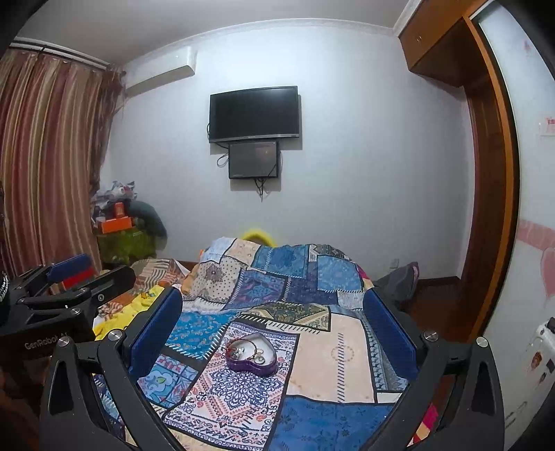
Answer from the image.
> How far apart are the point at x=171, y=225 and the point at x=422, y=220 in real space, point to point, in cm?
229.5 centimetres
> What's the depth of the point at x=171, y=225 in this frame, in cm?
189.0 centimetres
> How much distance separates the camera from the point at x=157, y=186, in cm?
183.3 centimetres
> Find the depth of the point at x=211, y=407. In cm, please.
25.4 centimetres
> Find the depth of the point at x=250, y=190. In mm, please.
1714 millimetres
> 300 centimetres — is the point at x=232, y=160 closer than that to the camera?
yes
